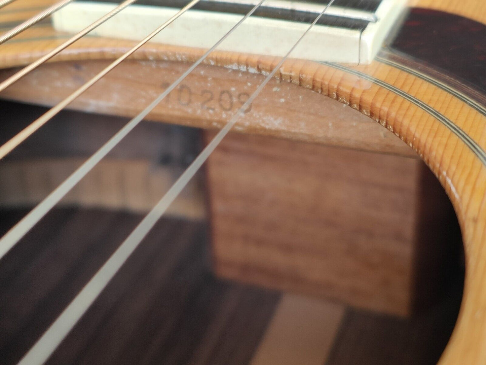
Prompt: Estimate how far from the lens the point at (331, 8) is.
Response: around 15.2 cm

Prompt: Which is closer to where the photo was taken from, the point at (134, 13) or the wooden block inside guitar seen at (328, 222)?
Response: the point at (134, 13)

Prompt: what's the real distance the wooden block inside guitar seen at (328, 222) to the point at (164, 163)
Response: around 5.9 cm

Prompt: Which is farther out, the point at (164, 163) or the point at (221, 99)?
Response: the point at (164, 163)

